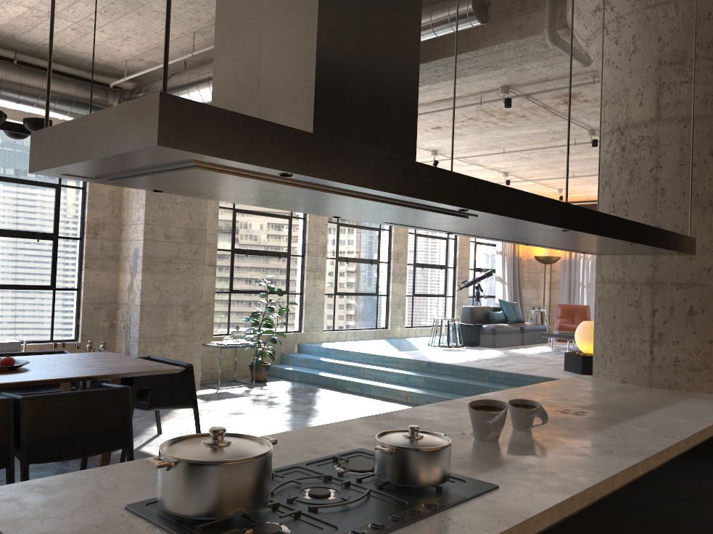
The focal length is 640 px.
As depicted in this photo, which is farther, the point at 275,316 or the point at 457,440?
the point at 275,316

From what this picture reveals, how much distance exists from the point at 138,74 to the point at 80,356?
304 centimetres

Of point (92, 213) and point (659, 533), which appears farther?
point (92, 213)

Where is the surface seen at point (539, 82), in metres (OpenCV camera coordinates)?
(1.89, -1.91, 6.65)

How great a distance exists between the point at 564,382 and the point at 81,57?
236 inches

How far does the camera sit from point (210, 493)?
1369mm

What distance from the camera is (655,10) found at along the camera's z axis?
3.70m

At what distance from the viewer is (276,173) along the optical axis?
129 centimetres

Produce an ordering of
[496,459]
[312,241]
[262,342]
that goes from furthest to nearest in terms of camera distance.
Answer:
[312,241] > [262,342] > [496,459]

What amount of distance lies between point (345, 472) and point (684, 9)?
331 cm

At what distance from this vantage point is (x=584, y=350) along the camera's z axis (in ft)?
26.7

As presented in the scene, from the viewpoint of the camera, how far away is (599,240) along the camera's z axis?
2.65 m

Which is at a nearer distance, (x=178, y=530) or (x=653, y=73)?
(x=178, y=530)

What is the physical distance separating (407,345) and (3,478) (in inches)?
281

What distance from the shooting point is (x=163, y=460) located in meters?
1.39

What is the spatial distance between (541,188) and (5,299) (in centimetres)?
1048

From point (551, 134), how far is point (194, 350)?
18.6 feet

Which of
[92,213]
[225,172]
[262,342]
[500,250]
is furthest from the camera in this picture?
[500,250]

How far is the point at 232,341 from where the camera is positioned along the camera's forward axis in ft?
29.1

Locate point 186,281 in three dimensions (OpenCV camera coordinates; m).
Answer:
(-2.20, 0.19, 8.29)

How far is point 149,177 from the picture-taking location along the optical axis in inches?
53.7

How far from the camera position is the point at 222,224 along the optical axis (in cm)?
947

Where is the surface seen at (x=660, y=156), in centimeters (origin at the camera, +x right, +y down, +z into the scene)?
(176, -64, 374)
